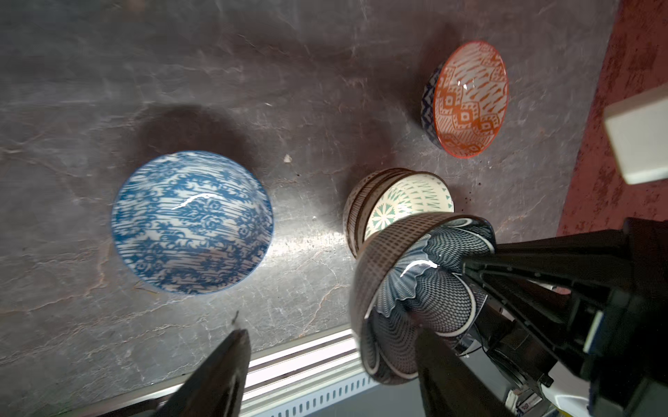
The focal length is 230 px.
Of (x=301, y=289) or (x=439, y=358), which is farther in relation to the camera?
(x=301, y=289)

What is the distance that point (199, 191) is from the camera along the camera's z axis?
229mm

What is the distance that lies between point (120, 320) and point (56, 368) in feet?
0.22

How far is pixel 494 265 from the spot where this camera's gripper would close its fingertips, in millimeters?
124

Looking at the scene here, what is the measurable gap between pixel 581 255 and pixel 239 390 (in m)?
0.18

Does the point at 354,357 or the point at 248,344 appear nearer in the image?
the point at 248,344

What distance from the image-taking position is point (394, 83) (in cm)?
29.0

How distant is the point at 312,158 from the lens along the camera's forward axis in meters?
0.28

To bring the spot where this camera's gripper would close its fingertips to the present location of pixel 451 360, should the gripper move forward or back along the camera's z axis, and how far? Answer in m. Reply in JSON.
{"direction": "back", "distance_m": 0.021}

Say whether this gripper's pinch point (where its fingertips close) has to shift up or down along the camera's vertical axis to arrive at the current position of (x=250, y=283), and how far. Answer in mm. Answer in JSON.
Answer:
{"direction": "down", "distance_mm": 36}

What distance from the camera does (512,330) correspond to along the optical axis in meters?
0.35

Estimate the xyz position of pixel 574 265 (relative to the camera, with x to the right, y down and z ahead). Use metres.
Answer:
(0.130, 0.029, 0.124)

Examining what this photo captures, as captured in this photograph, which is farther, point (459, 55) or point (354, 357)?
point (354, 357)

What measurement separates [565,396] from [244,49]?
1.681ft

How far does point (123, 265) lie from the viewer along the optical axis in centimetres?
23.0

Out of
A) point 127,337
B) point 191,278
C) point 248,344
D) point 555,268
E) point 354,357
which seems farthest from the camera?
point 354,357

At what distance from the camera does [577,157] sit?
0.48 meters

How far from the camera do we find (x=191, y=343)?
0.899 feet

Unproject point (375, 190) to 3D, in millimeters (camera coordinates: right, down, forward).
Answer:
(42, -14, 226)

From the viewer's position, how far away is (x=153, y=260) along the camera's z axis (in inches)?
7.91

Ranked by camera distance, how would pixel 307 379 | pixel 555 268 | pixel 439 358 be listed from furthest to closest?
pixel 307 379 → pixel 555 268 → pixel 439 358

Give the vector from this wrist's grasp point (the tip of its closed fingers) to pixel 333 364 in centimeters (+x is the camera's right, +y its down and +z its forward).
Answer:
(0.4, 17.9, 26.9)

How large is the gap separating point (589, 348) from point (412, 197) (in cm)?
18.0

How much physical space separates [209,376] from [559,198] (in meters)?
0.68

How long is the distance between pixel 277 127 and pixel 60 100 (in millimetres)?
171

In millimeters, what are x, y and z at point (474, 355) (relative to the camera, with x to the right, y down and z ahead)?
(316, 307, 516)

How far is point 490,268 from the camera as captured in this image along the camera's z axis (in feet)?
0.52
